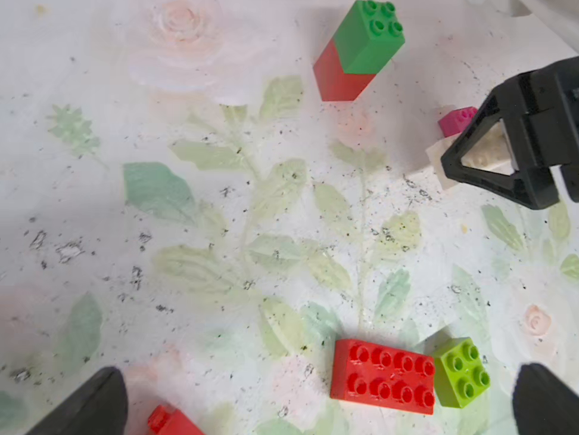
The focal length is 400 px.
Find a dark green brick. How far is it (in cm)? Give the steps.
Position in the image: (367, 37)
Endpoints: (333, 37), (404, 37)
Apparent span = 404 - 333 = 71 px
Physical span ≈ 5.3 cm
Depth = focal length · physical span / apparent span = 400 · 5.3 / 71 = 29.9 cm
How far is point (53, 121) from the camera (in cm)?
23.8
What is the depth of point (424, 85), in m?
0.40
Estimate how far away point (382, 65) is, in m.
0.30
